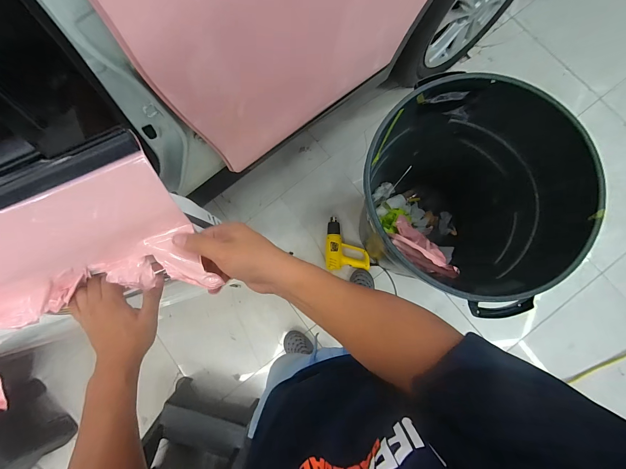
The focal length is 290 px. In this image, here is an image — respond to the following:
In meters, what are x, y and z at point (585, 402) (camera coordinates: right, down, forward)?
(0.223, 0.138, 0.234)

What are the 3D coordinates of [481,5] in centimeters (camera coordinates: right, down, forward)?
(66.9, -90.8, 113.1)

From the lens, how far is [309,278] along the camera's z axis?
0.322 m

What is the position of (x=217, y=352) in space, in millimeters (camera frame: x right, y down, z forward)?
(-444, 550, 1325)

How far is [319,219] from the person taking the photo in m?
1.395

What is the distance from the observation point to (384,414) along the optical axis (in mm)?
303

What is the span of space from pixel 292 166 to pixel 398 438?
128.2cm

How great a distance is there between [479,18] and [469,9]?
21.0 cm

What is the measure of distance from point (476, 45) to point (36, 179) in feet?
6.101

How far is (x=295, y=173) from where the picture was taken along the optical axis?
4.603 ft

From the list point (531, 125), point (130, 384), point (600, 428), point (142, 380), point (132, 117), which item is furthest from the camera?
point (142, 380)

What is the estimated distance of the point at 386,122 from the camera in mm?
725

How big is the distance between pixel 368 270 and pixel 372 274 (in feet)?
0.088

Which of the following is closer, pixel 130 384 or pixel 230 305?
pixel 130 384

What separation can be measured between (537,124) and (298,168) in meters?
0.927

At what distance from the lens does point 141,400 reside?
4.201ft

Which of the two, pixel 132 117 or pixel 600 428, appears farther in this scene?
pixel 132 117

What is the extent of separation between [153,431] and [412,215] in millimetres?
1372

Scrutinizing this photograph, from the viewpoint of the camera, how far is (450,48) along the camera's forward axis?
1297 millimetres

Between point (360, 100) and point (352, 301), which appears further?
point (360, 100)

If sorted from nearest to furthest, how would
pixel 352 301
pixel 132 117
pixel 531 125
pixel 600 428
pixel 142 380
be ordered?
pixel 600 428 → pixel 352 301 → pixel 132 117 → pixel 531 125 → pixel 142 380

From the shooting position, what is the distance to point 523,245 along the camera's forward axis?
2.795ft

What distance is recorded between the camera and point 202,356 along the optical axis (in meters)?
1.331
